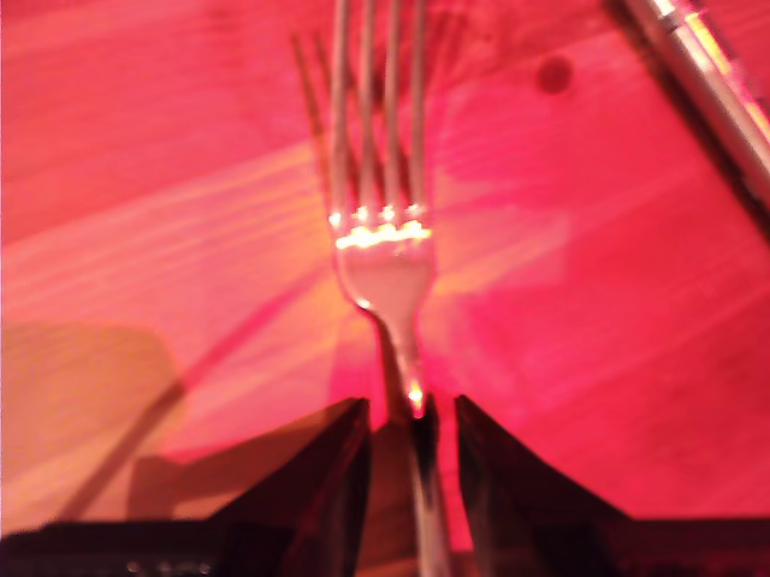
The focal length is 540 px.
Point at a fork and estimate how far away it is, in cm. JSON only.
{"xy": [378, 215], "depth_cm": 14.8}
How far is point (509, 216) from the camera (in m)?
0.160
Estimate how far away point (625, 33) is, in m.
0.176
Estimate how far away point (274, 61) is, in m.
0.145
